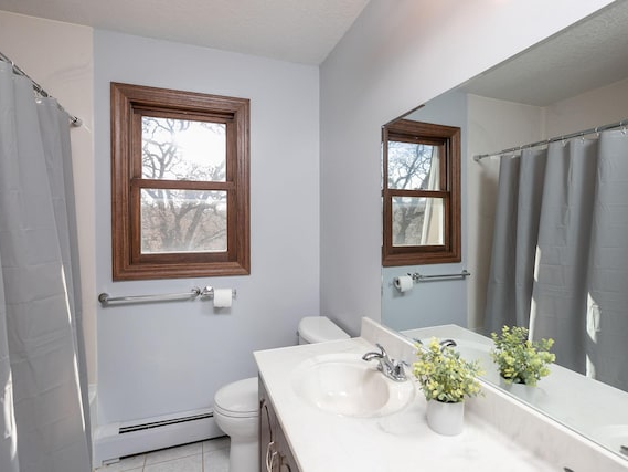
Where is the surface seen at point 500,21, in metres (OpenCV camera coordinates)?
(0.51, -0.58, 0.84)

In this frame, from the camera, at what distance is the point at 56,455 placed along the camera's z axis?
1.20 metres

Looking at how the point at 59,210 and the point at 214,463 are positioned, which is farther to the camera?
the point at 214,463

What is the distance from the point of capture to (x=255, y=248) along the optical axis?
6.68ft

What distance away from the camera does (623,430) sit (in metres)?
0.60

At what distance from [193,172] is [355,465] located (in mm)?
1784

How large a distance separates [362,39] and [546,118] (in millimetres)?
1140

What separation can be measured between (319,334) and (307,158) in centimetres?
114

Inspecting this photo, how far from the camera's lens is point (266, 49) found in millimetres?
1933

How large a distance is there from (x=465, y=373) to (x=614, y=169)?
1.83ft

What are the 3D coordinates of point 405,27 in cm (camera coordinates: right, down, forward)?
(36, -83, 124)

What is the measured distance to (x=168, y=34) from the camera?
1789 millimetres

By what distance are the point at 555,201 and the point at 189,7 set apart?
1779 millimetres

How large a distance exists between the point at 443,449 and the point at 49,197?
157 centimetres

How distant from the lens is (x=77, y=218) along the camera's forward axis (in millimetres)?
1751

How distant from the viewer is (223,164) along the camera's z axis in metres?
2.04

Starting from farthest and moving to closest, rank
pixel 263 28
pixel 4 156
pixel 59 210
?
pixel 263 28 > pixel 59 210 > pixel 4 156

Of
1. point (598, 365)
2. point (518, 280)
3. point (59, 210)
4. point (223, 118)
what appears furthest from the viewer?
point (223, 118)

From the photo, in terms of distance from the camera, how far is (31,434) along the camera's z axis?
3.74 feet

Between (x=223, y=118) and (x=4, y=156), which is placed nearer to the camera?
(x=4, y=156)

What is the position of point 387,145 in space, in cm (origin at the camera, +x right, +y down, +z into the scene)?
(32, -39, 136)

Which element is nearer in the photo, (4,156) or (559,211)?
(559,211)

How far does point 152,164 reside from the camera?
192 cm
